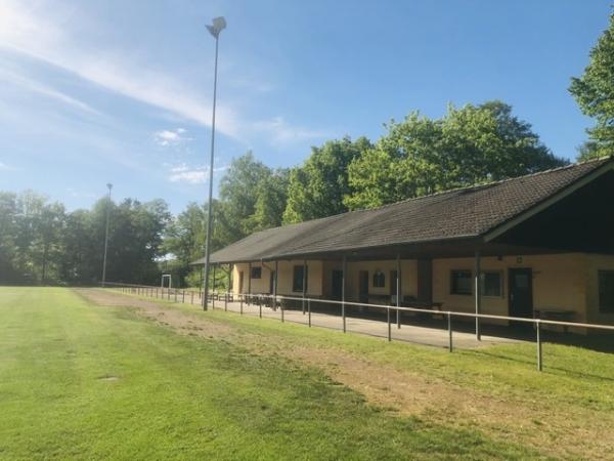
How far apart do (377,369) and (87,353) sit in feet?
17.7

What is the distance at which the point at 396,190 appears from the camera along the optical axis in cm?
4116

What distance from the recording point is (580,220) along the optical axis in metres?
15.2

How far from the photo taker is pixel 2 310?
19.0 m

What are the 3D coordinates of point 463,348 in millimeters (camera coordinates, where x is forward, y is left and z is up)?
(11422, -3534, -2677)

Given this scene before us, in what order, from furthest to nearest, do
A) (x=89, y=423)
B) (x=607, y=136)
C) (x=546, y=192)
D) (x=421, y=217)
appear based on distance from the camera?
(x=607, y=136), (x=421, y=217), (x=546, y=192), (x=89, y=423)

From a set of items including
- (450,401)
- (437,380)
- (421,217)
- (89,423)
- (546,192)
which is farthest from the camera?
(421,217)

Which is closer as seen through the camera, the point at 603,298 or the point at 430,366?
the point at 430,366

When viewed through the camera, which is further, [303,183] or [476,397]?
[303,183]

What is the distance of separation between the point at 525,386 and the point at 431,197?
14.9 meters

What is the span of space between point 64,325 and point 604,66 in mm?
25737

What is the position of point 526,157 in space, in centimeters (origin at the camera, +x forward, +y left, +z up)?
(3891, -1693, 564)

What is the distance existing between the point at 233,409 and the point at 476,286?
9.03 m

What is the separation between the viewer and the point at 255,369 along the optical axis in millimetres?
8391

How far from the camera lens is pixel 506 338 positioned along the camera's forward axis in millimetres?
13617

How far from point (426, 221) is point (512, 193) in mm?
2931

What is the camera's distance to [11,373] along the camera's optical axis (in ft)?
24.8

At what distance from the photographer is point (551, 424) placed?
577 centimetres

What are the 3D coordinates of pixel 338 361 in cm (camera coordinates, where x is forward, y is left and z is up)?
(959, -59, -248)

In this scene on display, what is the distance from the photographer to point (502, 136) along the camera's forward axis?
4247 centimetres

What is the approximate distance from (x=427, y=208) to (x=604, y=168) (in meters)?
6.01

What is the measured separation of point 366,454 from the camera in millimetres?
4637

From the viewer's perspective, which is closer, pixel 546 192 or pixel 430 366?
pixel 430 366
